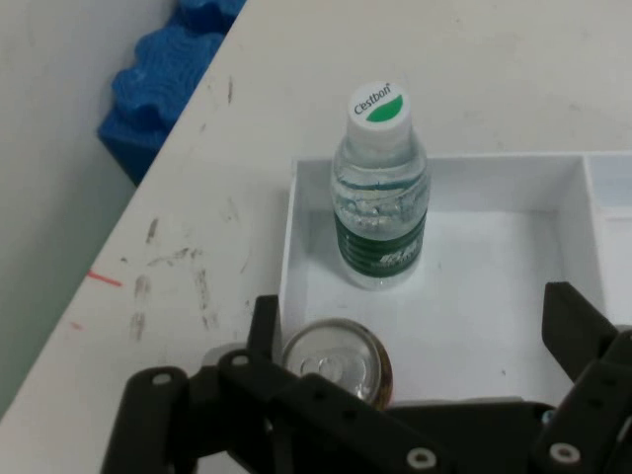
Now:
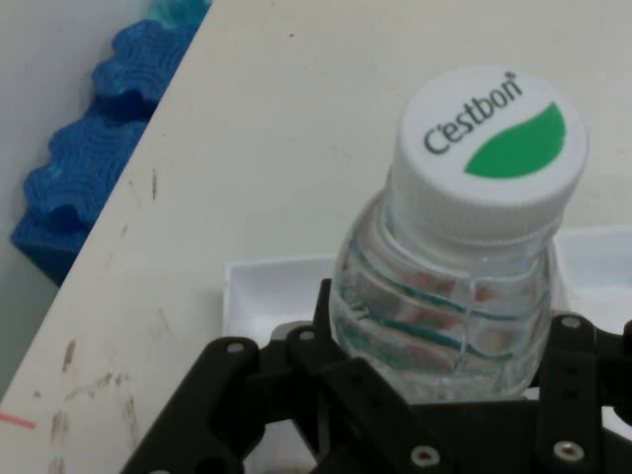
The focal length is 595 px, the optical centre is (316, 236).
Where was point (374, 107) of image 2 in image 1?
[440, 31]
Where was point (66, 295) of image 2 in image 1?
[150, 181]
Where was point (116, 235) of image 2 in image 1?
[194, 132]
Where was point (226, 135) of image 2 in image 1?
[298, 49]
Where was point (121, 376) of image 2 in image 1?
[196, 251]
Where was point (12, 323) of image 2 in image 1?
[93, 209]
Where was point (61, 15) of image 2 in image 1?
out of view
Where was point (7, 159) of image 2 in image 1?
[98, 58]
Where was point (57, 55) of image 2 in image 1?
out of view
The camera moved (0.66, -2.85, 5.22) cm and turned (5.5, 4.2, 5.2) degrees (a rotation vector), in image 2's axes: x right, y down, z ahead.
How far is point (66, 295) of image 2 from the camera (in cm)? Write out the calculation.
Same point in image 1: (150, 181)
Lens distortion: small
Corrected for the turn = (150, 181) rotated by (-5.5, -4.2, -5.2) degrees = (101, 255)
Parallax in y = 255 - 295 = -40 px
Pixels from centre = 255 - 236 = 19 px
Depth = (focal length * move down - pixels from centre * move ahead) / parallax = (595 * (-2.85) - 19 * 5.22) / (-40) = (-1695.75 - 99.18) / (-40) = -1794.93 / (-40) = 44.9 cm
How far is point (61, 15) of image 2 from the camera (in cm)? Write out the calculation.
Same point in image 1: out of view, so can't triangulate
Depth by eye: about 60.5 cm
